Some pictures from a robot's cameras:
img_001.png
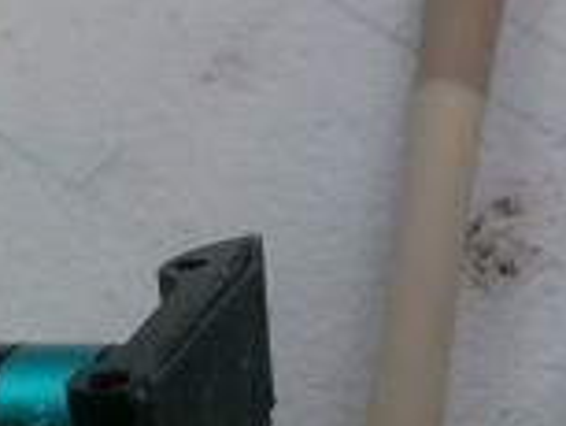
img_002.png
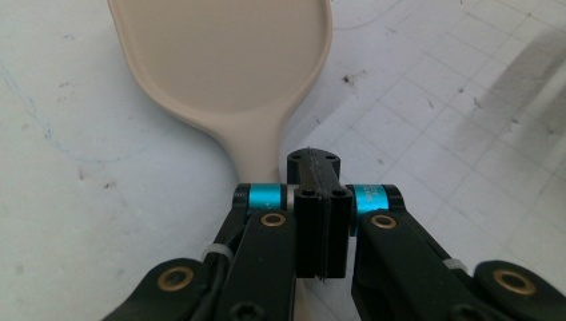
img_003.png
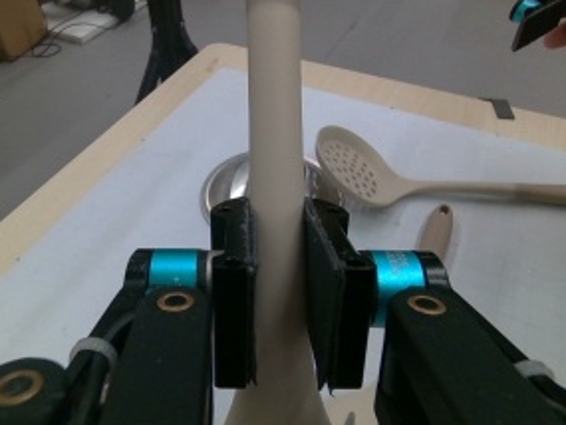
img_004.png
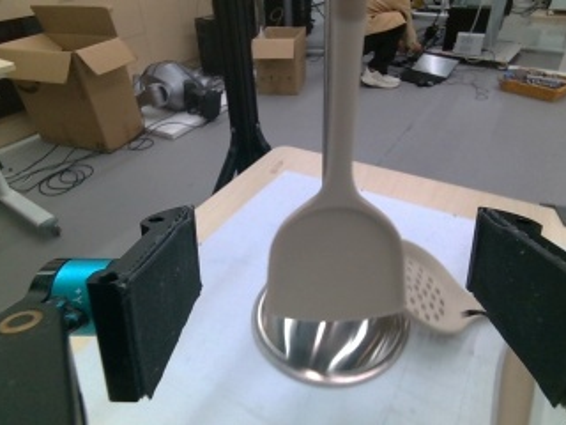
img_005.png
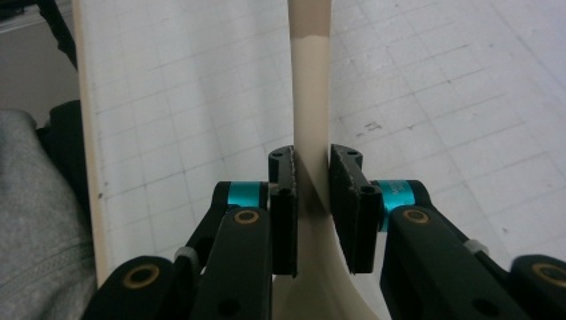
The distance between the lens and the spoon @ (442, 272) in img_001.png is 6.2 inches.
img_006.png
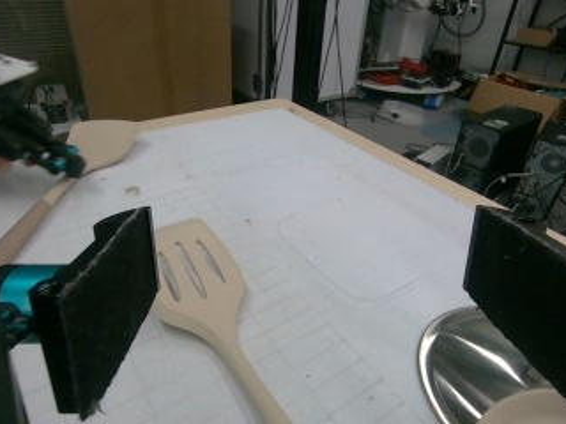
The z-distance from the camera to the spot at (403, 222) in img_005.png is 2.6 inches.
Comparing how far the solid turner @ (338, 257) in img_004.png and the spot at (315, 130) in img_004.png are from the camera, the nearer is the solid turner @ (338, 257) in img_004.png.
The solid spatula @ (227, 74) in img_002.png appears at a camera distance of 4.2 inches.
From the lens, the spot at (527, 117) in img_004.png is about 87.5 inches away.
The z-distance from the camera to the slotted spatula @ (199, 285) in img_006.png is 12.0 inches.
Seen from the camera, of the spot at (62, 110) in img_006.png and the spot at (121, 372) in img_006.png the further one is the spot at (62, 110) in img_006.png.
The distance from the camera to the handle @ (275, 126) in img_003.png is 3.6 inches.
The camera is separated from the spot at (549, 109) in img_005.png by 6.5 inches.
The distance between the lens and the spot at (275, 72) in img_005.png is 7.3 inches.
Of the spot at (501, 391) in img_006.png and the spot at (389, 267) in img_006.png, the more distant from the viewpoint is the spot at (389, 267) in img_006.png.
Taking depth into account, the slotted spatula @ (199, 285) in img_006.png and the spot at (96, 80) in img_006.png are 69.2 inches apart.
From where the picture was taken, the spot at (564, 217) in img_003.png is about 18.0 inches away.
